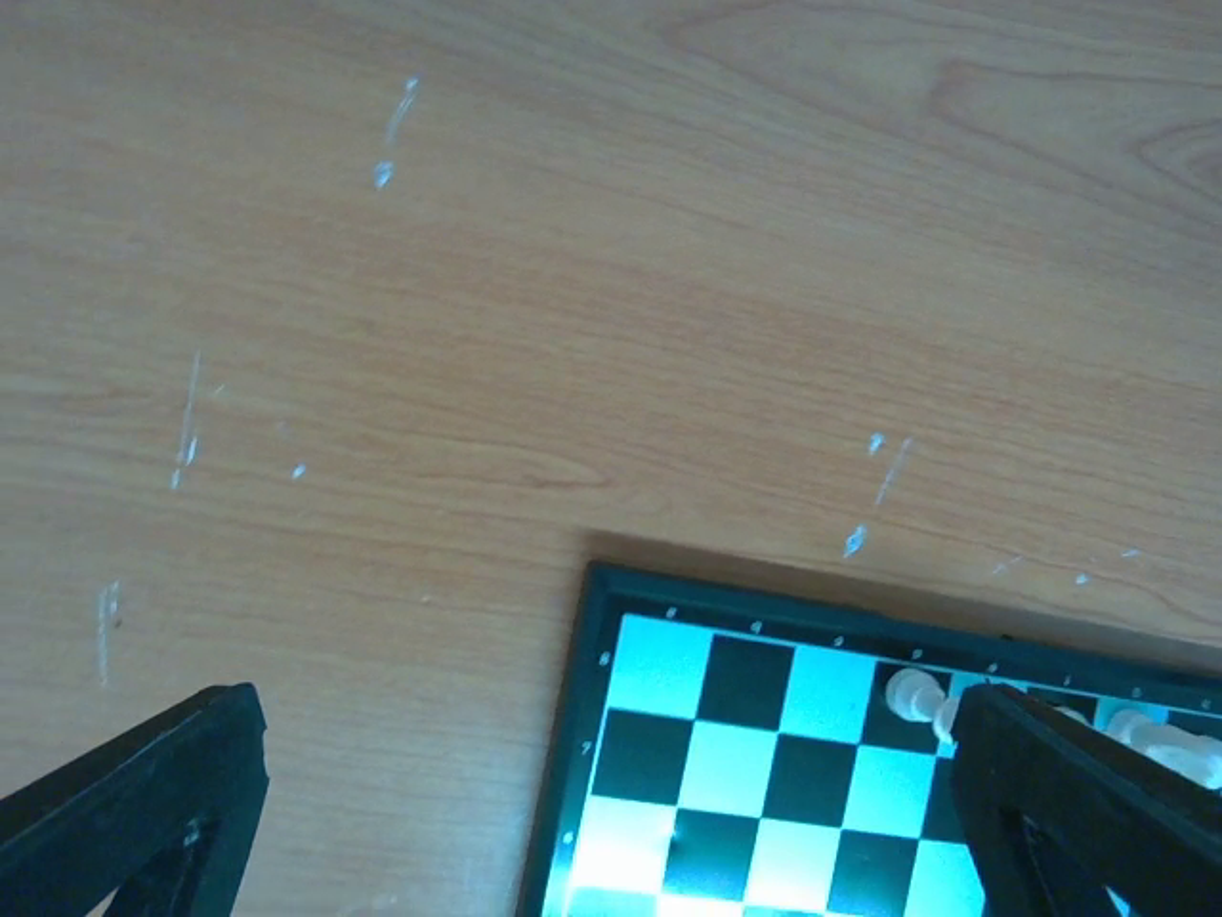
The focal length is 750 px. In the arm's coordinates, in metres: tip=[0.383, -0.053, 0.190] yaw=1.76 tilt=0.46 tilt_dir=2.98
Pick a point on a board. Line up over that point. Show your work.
Board: at (736, 774)
Spot straight below the gripper: (528, 558)
Gap right in the image ~ 0.073 m
Gap up in the image ~ -0.077 m
Image right, in the arm's axes = (cos(yaw), sin(yaw)) = (cos(1.76), sin(1.76)) = (-0.188, 0.982)
Image up, in the arm's axes = (-sin(yaw), cos(yaw)) = (-0.982, -0.188)
Move = gap right * image right + gap up * image up = 0.073 * (-0.188, 0.982) + (-0.077) * (-0.982, -0.188) = (0.062, 0.086) m
New position = tip + move = (0.383, -0.053) + (0.062, 0.086) = (0.445, 0.033) m
Length of the move = sqrt(0.062**2 + 0.086**2) = 0.106 m
Lined up already (within 0.02 m)? 0.106 >= 0.02, so no
